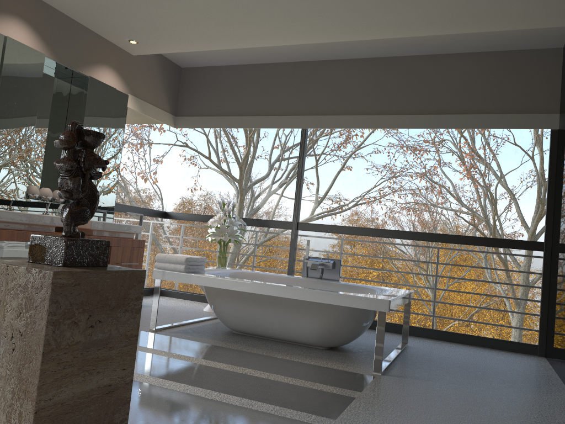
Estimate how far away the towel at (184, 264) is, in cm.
411.6
